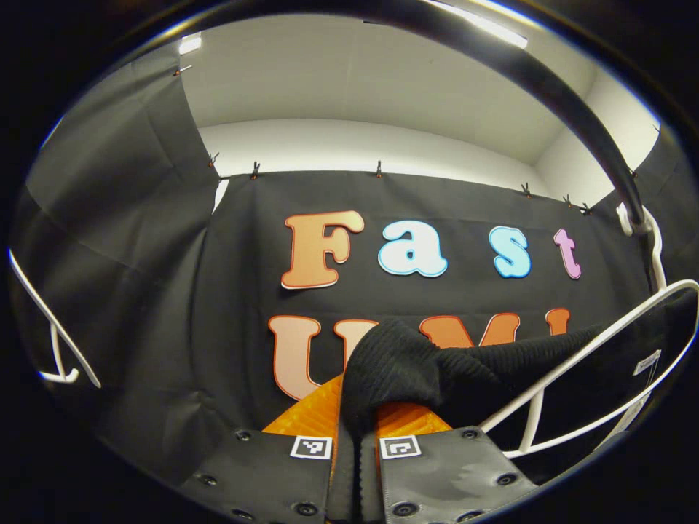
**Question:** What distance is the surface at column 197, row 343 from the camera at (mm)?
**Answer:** 590

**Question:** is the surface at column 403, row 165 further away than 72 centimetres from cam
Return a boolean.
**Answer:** true

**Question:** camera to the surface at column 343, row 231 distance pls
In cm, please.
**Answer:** 77.1

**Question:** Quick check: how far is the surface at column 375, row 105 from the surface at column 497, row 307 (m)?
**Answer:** 1.747

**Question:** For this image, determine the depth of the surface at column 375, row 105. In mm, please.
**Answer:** 1402

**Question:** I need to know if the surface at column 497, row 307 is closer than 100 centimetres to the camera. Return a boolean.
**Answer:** true

